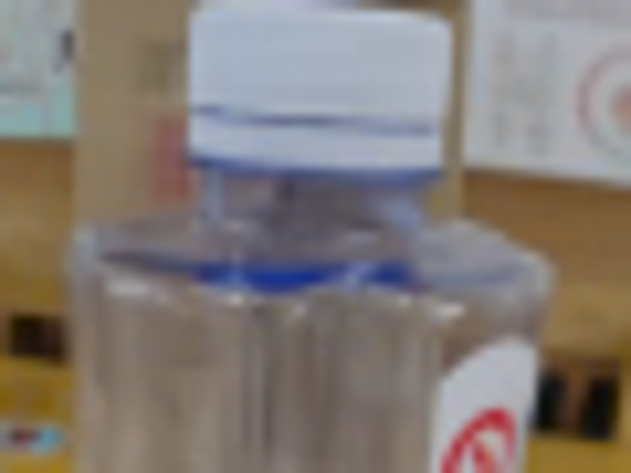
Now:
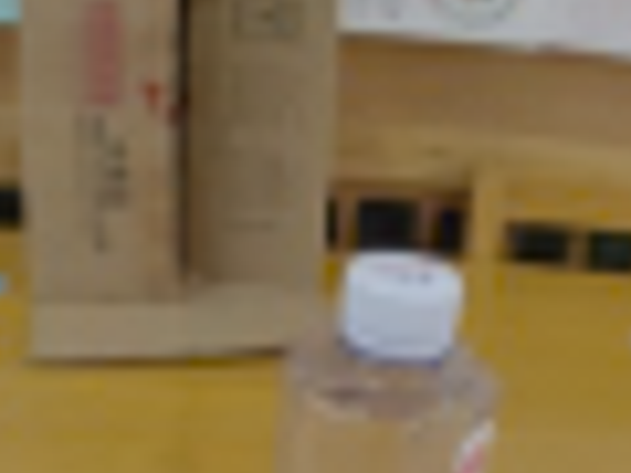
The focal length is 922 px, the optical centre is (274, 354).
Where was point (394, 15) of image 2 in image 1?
[542, 150]
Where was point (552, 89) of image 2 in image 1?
out of view
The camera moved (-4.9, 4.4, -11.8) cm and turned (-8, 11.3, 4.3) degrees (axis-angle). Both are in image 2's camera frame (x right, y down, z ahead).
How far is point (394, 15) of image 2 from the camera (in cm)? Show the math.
Match in image 1: (542, 150)
Lens distortion: too large to triangulate
Depth ≈ 75.0 cm
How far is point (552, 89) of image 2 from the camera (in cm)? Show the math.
Match in image 1: out of view, so can't triangulate
Depth ≈ 78.8 cm
